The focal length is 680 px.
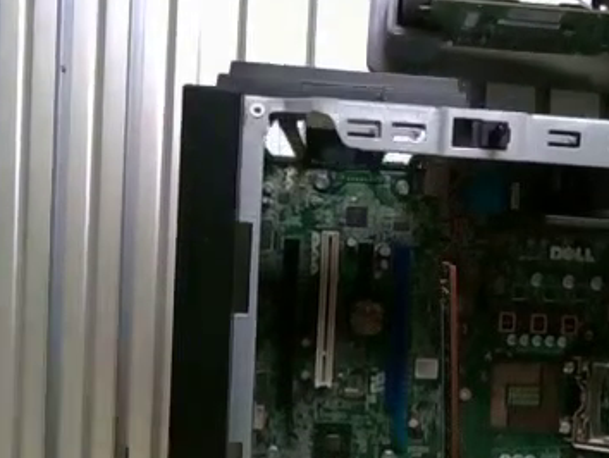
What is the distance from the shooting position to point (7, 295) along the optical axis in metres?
0.412

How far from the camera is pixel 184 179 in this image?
23.5 cm

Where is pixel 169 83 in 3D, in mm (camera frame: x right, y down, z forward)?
(-76, -82, 409)

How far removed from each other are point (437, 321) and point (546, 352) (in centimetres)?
6.7

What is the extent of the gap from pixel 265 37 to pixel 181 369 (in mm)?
235

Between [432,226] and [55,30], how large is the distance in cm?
24.0

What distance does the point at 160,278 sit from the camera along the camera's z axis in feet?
1.335

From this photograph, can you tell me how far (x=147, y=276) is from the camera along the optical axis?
1.336 feet

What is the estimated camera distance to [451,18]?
13.58 inches

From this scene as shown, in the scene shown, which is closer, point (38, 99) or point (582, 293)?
point (582, 293)

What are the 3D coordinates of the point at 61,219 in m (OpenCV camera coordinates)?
(-0.138, -0.004, 0.412)

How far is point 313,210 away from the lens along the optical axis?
389 millimetres

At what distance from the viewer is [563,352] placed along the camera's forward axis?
14.85 inches

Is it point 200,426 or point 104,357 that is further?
point 104,357

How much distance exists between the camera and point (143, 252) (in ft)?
1.337

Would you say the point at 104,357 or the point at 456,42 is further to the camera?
the point at 104,357

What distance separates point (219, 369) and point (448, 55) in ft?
0.807

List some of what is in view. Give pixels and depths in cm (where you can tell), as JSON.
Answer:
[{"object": "motherboard", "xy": [344, 417], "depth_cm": 38.4}, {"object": "ram", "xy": [446, 384]}]
